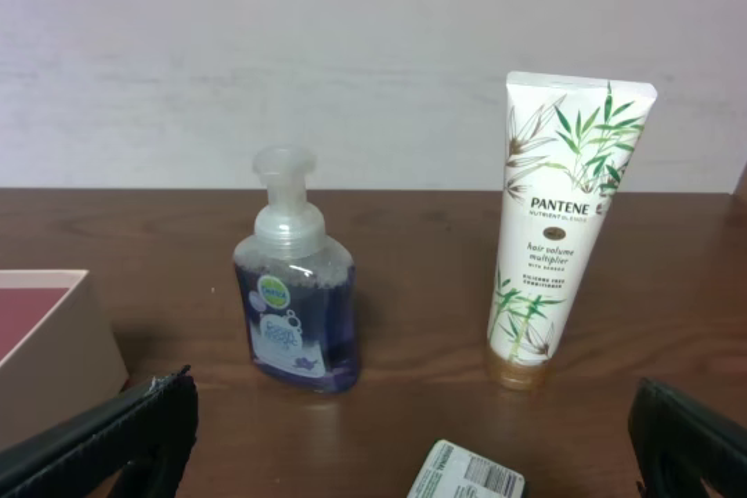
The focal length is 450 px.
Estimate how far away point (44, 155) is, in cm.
55.6
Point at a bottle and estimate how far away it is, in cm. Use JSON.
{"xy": [293, 264], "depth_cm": 26.1}
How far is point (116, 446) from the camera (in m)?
0.072
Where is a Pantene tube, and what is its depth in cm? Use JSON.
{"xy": [576, 116], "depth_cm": 22.7}
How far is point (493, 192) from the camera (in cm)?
62.1
